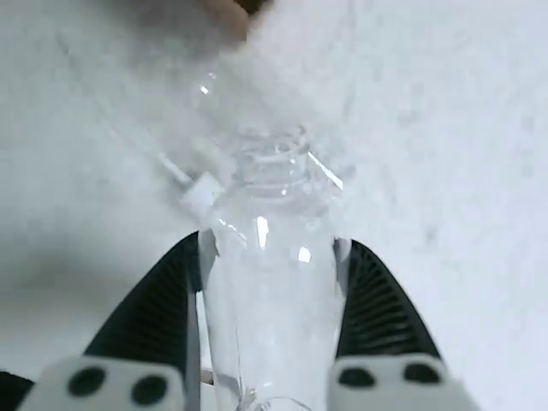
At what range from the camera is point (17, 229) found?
0.716ft

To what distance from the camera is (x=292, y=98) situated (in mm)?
215

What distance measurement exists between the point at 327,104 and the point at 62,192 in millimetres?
156

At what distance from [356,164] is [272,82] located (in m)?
0.066

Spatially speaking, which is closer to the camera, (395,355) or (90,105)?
(395,355)

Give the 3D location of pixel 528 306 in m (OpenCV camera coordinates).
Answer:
(0.157, 0.065, 0.247)

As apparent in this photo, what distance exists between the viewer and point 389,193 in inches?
8.89

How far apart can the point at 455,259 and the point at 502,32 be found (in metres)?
0.133

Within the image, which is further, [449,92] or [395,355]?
[449,92]

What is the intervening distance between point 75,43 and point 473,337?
290 mm

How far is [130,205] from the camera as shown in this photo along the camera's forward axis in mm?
221

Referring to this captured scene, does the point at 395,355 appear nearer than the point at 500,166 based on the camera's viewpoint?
Yes

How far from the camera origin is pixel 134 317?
95 mm

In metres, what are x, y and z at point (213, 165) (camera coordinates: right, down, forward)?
(-0.039, -0.023, 0.220)

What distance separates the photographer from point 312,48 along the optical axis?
0.211m

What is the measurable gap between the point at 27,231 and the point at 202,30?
0.488ft

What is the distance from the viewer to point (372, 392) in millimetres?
72

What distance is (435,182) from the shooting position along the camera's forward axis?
0.226 meters

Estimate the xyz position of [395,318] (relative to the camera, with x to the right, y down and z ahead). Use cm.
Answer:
(2.8, 2.8, 9.6)

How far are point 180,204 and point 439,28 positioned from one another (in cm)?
17.4

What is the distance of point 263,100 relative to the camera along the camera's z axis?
0.215m
